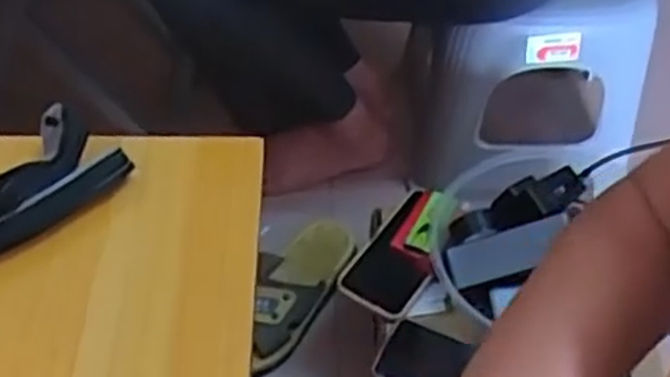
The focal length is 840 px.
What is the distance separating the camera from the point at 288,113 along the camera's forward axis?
3.912 feet

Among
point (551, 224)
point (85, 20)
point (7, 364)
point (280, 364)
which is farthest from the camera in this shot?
point (85, 20)

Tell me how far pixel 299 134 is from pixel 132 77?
0.256 m

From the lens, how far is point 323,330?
39.71 inches

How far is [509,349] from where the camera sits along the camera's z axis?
0.319 meters

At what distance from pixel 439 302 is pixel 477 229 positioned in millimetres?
92

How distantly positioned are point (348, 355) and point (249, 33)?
1.320 feet

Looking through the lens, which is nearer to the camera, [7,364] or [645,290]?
[645,290]

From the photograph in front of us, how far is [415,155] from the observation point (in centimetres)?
132.6

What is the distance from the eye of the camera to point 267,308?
992 millimetres

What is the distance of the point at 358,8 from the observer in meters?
0.973

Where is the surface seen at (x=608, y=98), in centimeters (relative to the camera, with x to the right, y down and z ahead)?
(33.7, -11.0, 105.8)

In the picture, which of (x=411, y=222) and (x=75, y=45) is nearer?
(x=411, y=222)

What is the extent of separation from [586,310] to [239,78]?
2.713ft

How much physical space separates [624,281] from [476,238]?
0.488 meters

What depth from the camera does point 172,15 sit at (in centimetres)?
95.8

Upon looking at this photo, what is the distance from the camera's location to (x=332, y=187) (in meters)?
1.202

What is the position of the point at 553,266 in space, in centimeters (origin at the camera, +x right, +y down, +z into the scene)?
(9.1, 3.3, 35.5)

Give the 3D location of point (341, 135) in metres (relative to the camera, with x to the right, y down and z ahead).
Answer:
(0.008, -0.072, 1.162)

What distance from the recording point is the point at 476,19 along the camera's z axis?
974 millimetres

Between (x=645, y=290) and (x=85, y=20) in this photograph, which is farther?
(x=85, y=20)

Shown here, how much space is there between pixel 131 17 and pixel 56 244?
26.55 inches

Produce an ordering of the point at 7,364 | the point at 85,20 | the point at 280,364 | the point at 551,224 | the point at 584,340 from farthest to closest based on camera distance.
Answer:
the point at 85,20
the point at 280,364
the point at 551,224
the point at 7,364
the point at 584,340
